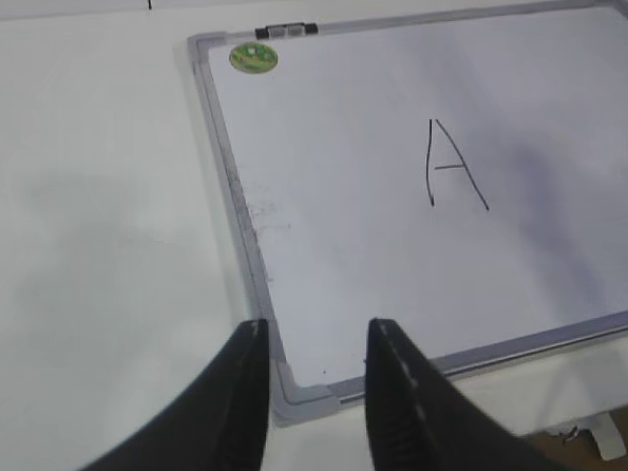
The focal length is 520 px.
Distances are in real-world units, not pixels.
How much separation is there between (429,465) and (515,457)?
0.44 inches

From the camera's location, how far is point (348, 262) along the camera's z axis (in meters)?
0.450

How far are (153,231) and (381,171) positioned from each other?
0.223 m

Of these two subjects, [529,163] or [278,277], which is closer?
[278,277]

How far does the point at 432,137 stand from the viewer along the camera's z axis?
1.783 feet

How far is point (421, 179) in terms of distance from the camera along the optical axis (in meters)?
0.511

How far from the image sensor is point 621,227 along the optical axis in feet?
1.633

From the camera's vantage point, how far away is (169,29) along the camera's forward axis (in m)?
0.622

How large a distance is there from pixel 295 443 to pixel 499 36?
0.548 metres

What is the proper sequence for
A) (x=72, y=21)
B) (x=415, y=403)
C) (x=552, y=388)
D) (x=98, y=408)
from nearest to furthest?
(x=415, y=403) → (x=98, y=408) → (x=552, y=388) → (x=72, y=21)

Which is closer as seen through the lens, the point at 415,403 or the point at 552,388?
the point at 415,403

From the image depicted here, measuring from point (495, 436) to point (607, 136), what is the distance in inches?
23.15

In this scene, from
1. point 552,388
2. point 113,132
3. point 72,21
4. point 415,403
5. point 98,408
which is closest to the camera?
point 415,403

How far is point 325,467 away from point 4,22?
59.9cm

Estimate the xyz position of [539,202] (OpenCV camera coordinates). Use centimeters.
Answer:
(21.9, -3.2, 50.7)

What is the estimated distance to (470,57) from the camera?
2.054 ft

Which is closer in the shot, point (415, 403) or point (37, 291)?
point (415, 403)

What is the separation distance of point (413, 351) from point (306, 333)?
313 millimetres

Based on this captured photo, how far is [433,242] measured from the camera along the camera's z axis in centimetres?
47.0

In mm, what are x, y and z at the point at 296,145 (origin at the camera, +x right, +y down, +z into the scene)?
(-18, -91, 521)

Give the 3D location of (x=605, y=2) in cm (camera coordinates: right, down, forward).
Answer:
(40.3, -32.3, 71.9)

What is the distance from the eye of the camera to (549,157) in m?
0.542

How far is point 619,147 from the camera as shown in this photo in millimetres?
560
